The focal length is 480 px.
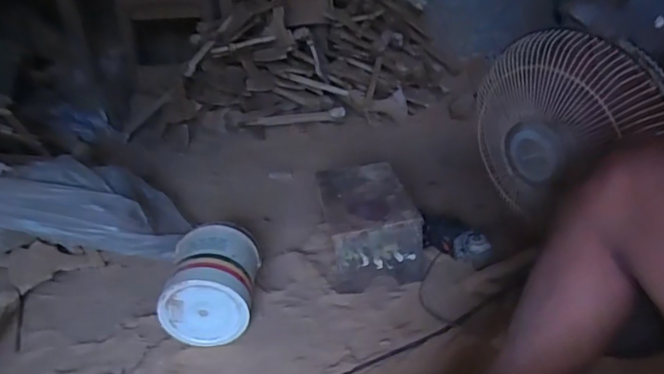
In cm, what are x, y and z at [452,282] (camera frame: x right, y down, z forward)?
(27.1, 21.6, 108.8)

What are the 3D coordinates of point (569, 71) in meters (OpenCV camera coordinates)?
(0.328, -0.160, 0.673)

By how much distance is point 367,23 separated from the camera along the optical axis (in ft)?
6.211

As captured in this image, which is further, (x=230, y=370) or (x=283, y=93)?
(x=283, y=93)

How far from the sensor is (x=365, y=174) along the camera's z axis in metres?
1.208

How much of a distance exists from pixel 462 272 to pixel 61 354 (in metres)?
0.870

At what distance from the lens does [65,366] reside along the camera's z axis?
0.938 metres

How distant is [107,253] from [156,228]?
0.427ft

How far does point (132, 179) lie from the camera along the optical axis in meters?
1.291

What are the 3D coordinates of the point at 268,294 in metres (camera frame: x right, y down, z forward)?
(-0.145, 0.243, 1.080)

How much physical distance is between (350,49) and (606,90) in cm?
137.8

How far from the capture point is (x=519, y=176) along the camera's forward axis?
2.514 feet

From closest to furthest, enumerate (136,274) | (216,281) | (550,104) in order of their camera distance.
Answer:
(550,104)
(216,281)
(136,274)

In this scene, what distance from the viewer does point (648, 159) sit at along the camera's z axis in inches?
17.60

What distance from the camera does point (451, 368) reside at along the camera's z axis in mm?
862

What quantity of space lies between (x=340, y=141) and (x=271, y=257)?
0.639m

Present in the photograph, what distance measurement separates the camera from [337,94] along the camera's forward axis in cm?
183.5

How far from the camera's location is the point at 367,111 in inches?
71.37

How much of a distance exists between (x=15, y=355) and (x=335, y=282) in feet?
2.232

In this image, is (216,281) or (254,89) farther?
(254,89)

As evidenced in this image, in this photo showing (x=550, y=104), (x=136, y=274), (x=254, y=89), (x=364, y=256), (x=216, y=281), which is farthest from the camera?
(x=254, y=89)

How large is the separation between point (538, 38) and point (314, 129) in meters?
1.113

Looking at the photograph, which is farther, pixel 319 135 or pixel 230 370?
pixel 319 135
